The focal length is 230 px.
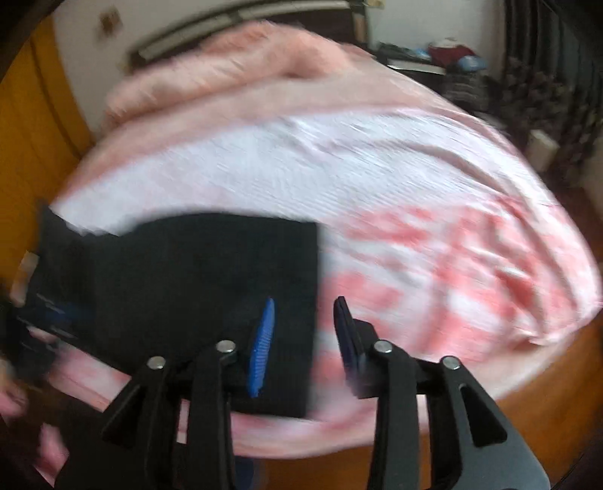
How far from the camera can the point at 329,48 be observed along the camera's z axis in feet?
2.317

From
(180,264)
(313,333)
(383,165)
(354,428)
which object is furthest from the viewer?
(383,165)

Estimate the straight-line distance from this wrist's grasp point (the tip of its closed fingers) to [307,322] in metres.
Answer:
0.072

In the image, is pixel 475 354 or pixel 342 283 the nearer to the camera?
pixel 475 354

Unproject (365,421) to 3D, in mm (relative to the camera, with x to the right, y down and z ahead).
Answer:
(44, 124, 130)

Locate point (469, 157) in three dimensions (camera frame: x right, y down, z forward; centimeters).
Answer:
(30.5, -16.7, 32.7)

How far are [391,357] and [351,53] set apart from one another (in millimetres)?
1635

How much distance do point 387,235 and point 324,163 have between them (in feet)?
0.577

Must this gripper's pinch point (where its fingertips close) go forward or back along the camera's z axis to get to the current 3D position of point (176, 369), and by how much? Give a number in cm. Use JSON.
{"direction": "back", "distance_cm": 6.4}

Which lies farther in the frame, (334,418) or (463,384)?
(334,418)

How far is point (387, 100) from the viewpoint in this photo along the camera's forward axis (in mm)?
526

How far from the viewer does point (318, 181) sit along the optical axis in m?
0.332

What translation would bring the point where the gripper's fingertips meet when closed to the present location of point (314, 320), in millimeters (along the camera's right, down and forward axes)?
(8, 25, 66)

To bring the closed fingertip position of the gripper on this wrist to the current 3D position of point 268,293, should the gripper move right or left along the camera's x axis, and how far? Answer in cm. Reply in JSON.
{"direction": "left", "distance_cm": 3.5}

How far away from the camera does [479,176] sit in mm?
298

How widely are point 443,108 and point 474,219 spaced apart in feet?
1.539

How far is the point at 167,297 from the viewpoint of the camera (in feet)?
0.762

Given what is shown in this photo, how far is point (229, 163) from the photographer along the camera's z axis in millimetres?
409

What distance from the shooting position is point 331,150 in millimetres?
380

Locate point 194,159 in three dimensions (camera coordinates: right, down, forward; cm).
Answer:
(-23.9, -19.6, 44.7)

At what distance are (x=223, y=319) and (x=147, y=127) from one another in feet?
3.293

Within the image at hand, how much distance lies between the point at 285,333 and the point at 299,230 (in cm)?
12.6

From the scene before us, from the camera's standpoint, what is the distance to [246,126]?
19.88 inches

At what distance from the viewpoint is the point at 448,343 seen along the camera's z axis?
147mm

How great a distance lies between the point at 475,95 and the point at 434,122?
1.866 metres

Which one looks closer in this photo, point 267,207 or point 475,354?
point 475,354

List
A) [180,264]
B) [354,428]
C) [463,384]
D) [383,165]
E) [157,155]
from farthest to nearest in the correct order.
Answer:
[157,155], [383,165], [180,264], [354,428], [463,384]
